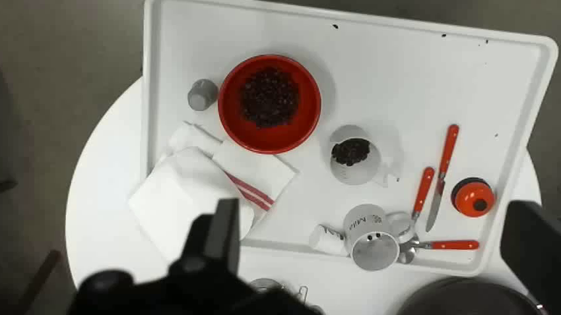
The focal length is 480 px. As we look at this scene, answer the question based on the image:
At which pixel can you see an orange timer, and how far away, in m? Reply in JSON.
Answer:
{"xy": [474, 198], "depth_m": 0.811}

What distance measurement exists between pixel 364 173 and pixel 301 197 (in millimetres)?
122

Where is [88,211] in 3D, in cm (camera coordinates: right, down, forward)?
(-36.4, 10.4, 91.6)

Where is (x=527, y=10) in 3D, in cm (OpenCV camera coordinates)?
(75.9, -45.4, 150.1)

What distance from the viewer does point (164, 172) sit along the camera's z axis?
84.5 centimetres

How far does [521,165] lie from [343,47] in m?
0.364

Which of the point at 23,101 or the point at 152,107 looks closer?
the point at 152,107

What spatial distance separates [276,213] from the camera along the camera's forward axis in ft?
2.951

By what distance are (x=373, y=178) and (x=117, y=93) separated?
1.092m

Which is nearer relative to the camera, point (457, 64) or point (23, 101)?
point (457, 64)

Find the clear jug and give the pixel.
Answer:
(357,172)

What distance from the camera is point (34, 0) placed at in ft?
5.080

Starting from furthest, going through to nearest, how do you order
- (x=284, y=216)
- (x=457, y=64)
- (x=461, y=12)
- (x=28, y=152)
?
(x=28, y=152) → (x=461, y=12) → (x=284, y=216) → (x=457, y=64)

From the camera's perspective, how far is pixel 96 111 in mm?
1672

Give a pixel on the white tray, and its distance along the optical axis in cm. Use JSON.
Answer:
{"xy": [403, 24], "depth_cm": 76.2}

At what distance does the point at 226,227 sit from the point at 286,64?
2.176 feet

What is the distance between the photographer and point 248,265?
942 mm

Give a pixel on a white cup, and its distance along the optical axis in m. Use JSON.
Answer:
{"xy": [326, 240], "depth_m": 0.897}

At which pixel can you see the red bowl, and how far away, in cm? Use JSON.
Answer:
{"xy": [278, 140], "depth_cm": 82.5}

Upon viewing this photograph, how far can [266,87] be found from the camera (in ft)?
2.671

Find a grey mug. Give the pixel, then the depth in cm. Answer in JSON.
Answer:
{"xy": [362, 221], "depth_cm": 86.7}

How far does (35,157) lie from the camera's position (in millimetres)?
1744

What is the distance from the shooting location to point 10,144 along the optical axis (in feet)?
5.678
